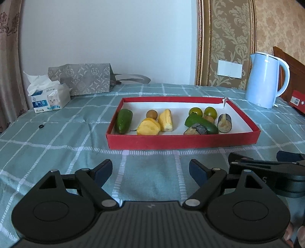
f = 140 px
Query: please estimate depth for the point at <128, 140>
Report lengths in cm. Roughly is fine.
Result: Roughly 24 cm.
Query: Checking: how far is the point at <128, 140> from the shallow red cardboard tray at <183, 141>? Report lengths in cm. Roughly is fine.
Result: 9 cm
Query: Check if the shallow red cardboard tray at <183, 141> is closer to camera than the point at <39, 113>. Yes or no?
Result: Yes
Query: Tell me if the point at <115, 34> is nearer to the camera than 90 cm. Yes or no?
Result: Yes
